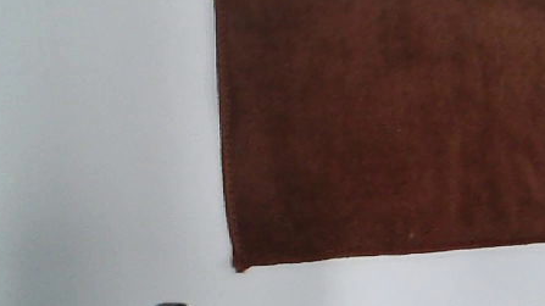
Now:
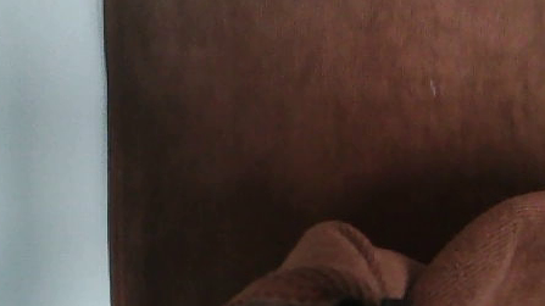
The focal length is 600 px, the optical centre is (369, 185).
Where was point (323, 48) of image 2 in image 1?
out of view
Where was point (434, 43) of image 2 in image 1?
out of view
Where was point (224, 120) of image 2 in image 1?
out of view
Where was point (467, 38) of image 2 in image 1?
out of view
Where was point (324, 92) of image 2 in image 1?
out of view
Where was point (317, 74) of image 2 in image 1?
out of view
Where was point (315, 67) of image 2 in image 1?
out of view
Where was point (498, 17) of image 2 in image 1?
out of view
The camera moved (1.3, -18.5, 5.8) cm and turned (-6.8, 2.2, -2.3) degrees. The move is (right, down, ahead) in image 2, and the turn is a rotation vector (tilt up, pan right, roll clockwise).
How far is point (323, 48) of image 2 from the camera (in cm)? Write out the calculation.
Same point in image 1: out of view, so can't triangulate
Estimated depth ≈ 23.7 cm
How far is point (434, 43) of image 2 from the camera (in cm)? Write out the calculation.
Same point in image 1: out of view, so can't triangulate
Estimated depth ≈ 25.6 cm
